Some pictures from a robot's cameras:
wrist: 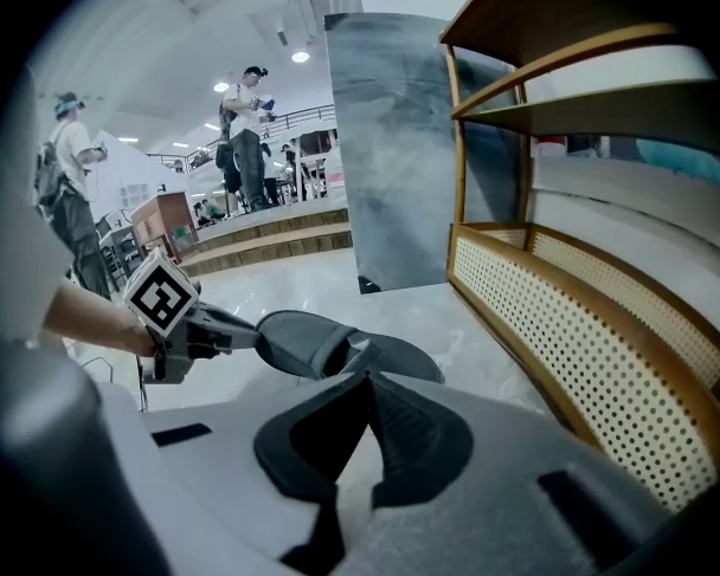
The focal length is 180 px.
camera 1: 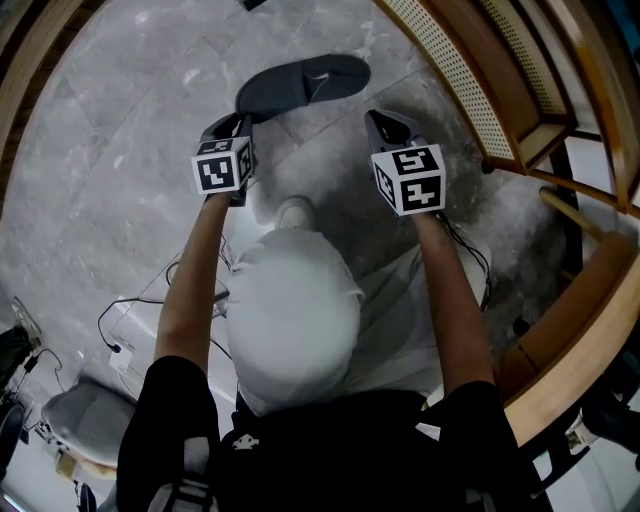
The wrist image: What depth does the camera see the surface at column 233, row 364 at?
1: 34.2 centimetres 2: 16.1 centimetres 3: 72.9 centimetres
1: 34.2 centimetres
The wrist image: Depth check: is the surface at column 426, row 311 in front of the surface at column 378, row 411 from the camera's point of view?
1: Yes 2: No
2: No
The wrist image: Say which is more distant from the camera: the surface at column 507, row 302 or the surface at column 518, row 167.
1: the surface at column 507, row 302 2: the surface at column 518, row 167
2: the surface at column 518, row 167
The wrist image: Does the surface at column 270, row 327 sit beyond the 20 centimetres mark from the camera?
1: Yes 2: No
1: Yes
